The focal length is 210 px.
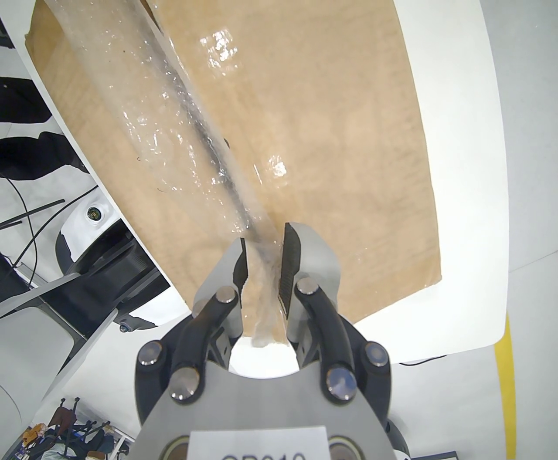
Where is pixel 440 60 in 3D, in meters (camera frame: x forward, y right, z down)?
(0.216, 0.203, -0.202)

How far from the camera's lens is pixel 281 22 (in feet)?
0.373

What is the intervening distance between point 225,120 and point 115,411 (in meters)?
2.744

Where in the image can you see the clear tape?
(192,113)

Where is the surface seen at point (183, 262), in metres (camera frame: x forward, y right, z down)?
(0.203, -0.080, 0.028)

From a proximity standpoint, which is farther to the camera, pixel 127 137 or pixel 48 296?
pixel 48 296

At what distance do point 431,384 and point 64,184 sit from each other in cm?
243.3

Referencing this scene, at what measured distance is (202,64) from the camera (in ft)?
0.414

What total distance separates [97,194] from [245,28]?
74.5cm

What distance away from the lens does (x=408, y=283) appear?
17.1 centimetres

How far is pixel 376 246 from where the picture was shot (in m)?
0.164

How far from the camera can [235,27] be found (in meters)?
0.117

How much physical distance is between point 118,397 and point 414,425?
7.863ft

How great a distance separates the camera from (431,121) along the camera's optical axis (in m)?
0.246

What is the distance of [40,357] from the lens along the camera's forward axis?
406 mm

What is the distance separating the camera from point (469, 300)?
335 millimetres

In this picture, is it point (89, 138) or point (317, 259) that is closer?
point (317, 259)

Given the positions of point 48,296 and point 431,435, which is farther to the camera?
point 431,435
